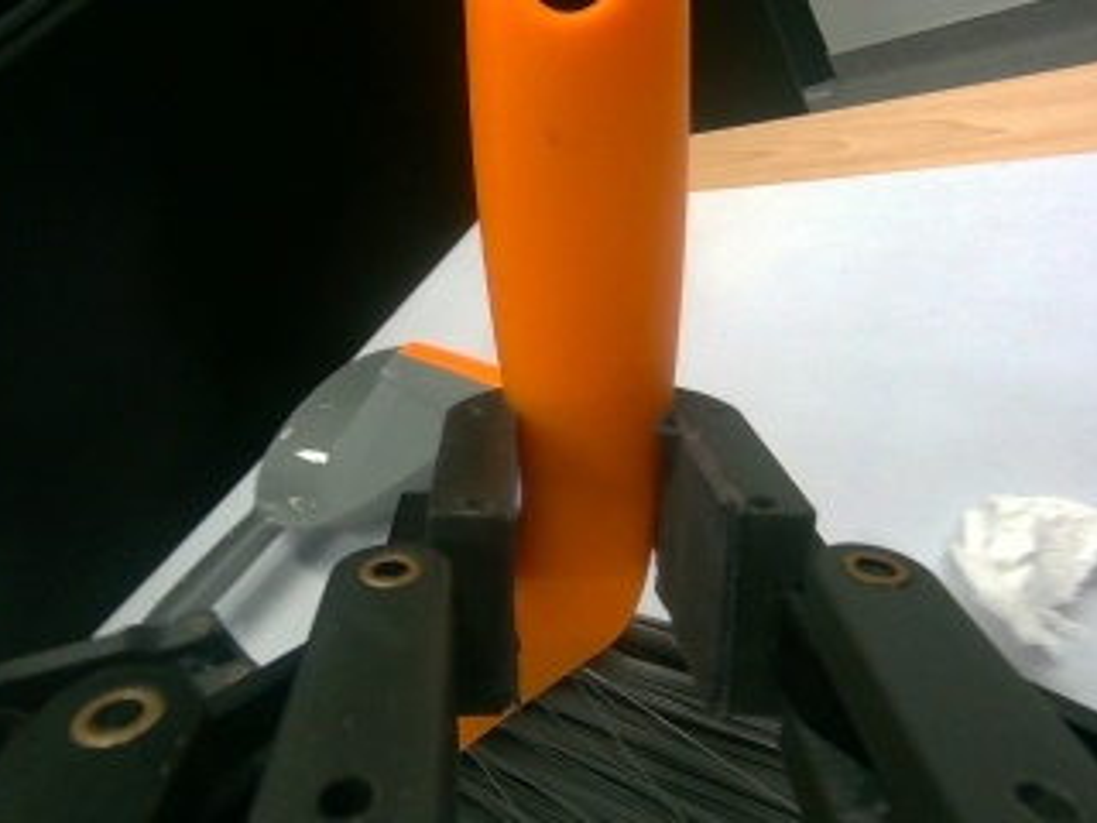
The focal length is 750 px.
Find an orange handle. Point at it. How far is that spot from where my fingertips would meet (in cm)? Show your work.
Where the fingertips would meet: at (578, 454), depth ≈ 11.2 cm
Orange handle: at (577, 73), depth ≈ 7.8 cm
Forward = object depth - fingertip depth = 7.8 - 11.2 = -3.4 cm
Right of the fingertips ≈ -0.3 cm
Down from the fingertips ≈ -4.2 cm
Total distance = √(forward² + right² + down²) = √((-3.4)² + (-0.3)² + (-4.2)²) = 5.4 cm
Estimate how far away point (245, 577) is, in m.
0.450
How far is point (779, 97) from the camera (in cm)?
149.2
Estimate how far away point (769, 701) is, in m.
0.080
